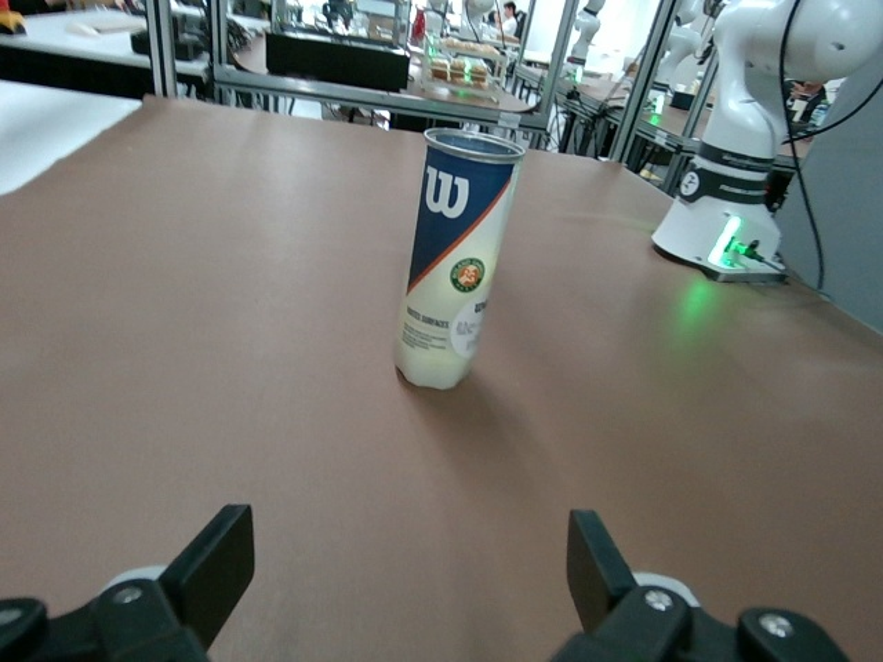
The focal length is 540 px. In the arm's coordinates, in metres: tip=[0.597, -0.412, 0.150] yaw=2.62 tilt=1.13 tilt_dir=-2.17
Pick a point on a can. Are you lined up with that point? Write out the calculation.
Can: at (455, 264)
Spot straight below the gripper: below the image
Offset right in the image ≈ 0.023 m
Offset up in the image ≈ 0.279 m
Image right, in the arm's axes = (cos(yaw), sin(yaw)) = (cos(2.62), sin(2.62)) = (-0.867, 0.498)
Image up, in the arm's axes = (-sin(yaw), cos(yaw)) = (-0.498, -0.867)
Move = offset right * image right + offset up * image up = 0.023 * (-0.867, 0.498) + 0.279 * (-0.498, -0.867) = (-0.159, -0.230) m
New position = tip + move = (0.597, -0.412) + (-0.159, -0.230) = (0.438, -0.642) m
Distance to move = sqrt((-0.159)^2 + (-0.230)^2) = 0.280 m
Lined up (within 0.02 m)? 0.280 >= 0.02, so no
